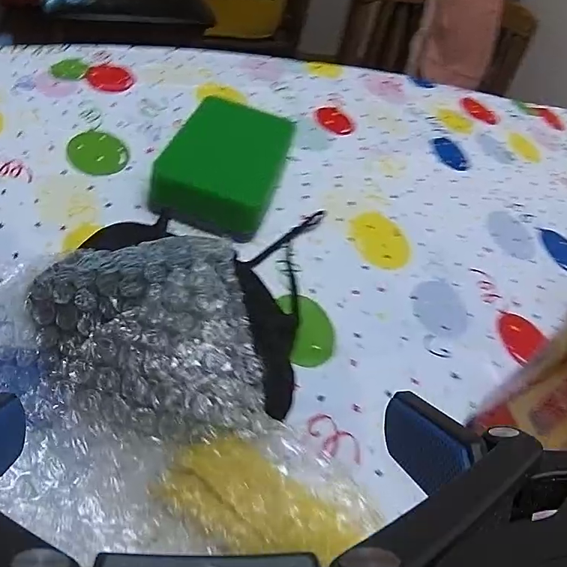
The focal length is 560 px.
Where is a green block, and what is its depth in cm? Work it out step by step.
Pixel: (217, 175)
Edges: (165, 147), (276, 185)
Span in the image = sqrt((276 - 165)^2 + (185 - 147)^2) = 117 px
Real span: about 7.1 cm
Distance = focal length * real span / span in the image = 560 * 7.1 / 117 = 34.0 cm
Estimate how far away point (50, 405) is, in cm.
22.0
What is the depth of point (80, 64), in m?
0.453
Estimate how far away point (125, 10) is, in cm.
134.9
